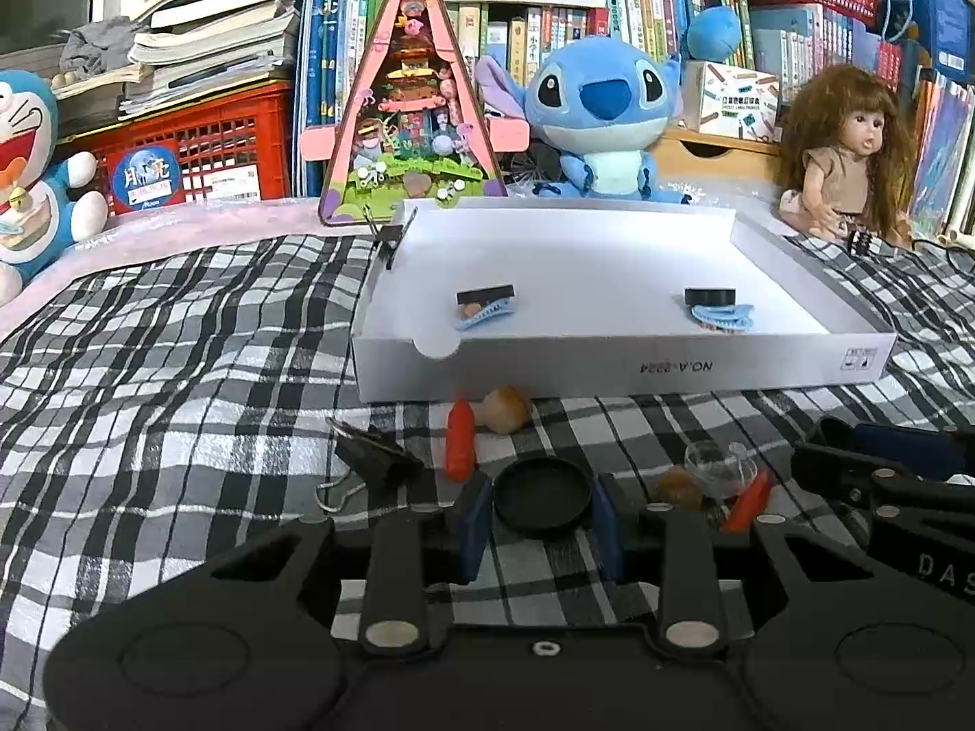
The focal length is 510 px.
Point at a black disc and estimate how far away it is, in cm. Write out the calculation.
Location: (542, 494)
Edge pixels: (542, 457), (542, 539)
Size in pixels = 539 - 457 = 82 px
Real size ≈ 2.9 cm
Depth = focal length × real size / size in pixels = 510 × 2.9 / 82 = 18.0 cm
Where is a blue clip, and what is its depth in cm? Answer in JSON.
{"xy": [729, 318], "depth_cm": 29.7}
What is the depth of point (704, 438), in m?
0.220
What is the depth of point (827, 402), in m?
0.250
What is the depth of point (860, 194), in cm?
53.2
